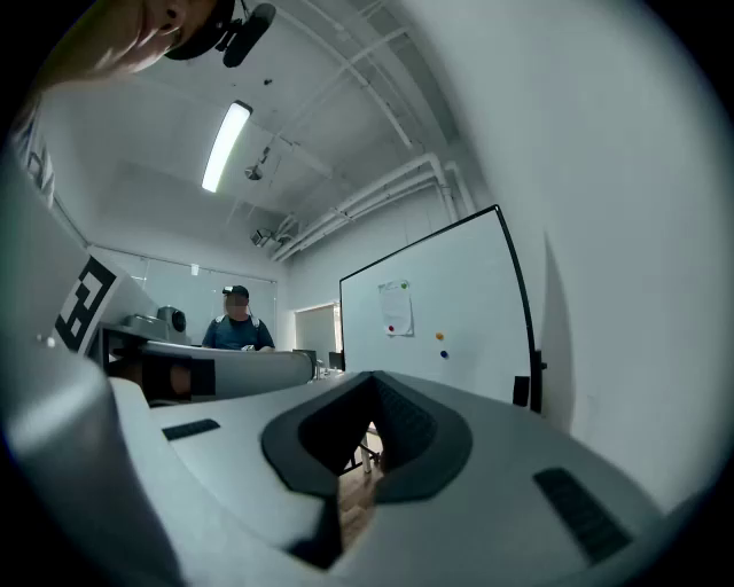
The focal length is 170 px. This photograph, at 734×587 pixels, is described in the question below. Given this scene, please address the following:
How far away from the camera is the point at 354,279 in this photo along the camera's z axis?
49.27 inches

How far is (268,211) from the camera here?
3090 millimetres

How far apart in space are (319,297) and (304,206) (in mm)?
1704

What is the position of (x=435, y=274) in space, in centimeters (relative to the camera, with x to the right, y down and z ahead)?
(30.0, -7.4, 76.6)

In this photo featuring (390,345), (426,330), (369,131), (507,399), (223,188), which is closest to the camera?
(507,399)

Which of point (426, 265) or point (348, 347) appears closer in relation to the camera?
point (426, 265)

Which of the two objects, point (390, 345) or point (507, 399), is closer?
point (507, 399)

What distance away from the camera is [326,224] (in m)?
2.39

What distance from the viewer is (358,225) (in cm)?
238.0

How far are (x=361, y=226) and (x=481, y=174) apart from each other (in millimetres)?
1579

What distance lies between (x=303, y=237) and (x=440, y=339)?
2.52 meters

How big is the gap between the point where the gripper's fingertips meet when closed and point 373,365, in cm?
100.5

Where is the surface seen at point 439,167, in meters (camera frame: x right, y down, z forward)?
(0.653, -1.151, 1.359)

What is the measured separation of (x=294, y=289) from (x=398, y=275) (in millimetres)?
3028

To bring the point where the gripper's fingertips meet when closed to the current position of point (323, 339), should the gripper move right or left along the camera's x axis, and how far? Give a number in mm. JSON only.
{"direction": "left", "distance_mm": 731}

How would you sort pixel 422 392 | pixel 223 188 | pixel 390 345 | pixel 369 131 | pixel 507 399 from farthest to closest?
1. pixel 223 188
2. pixel 369 131
3. pixel 390 345
4. pixel 507 399
5. pixel 422 392

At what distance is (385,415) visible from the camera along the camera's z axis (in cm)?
8.5

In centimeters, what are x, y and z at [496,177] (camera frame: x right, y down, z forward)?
(89.3, -80.7, 93.5)

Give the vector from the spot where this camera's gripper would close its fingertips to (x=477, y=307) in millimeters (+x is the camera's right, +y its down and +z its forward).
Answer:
(423, 14, 499)

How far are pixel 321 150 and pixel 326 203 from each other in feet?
3.11

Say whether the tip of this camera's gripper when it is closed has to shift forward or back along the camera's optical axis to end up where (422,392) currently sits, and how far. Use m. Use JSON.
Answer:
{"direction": "back", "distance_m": 0.029}

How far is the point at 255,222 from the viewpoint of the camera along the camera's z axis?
2973 mm

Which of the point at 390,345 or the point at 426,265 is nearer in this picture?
the point at 426,265

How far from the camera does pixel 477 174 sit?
54.30 inches

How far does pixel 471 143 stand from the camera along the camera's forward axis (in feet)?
3.76

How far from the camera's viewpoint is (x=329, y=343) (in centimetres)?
254.3

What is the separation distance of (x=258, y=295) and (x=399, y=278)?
3.05 metres
